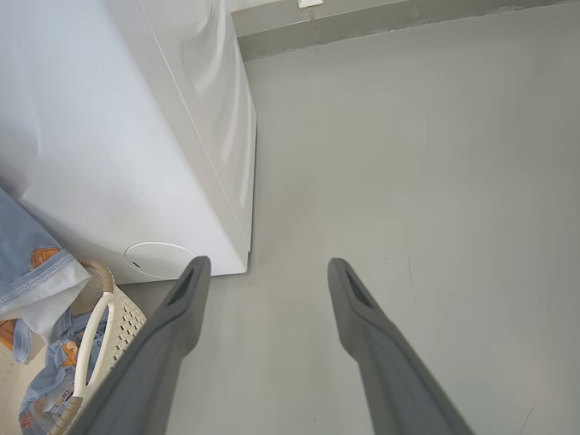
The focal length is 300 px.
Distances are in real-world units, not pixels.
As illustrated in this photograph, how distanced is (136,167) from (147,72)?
0.09 m

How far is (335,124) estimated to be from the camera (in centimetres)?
62.0

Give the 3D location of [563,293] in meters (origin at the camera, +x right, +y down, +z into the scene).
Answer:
(0.329, 0.092, 0.373)

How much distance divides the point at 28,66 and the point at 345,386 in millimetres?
420

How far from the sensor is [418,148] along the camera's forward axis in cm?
54.7

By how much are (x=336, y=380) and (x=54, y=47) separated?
408mm

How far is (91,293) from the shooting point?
0.39 meters

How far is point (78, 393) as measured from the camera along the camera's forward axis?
24.6 centimetres

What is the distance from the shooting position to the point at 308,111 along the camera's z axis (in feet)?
2.15

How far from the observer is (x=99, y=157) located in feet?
0.80

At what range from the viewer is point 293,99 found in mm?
692

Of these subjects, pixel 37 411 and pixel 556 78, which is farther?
pixel 556 78

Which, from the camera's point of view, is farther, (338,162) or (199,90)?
(338,162)

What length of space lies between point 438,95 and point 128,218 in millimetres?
623

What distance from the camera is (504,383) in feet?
1.08

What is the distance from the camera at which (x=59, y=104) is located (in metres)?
0.20

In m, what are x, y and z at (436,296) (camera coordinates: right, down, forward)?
(0.186, 0.101, 0.394)

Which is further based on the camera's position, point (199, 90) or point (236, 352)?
point (236, 352)

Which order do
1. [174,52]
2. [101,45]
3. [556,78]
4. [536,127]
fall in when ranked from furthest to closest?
1. [556,78]
2. [536,127]
3. [174,52]
4. [101,45]

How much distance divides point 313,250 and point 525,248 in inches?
11.07

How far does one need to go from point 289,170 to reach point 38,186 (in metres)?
0.39

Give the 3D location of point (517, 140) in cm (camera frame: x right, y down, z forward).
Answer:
(38.6, -13.1, 52.7)

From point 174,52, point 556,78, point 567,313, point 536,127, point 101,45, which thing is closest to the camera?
point 101,45
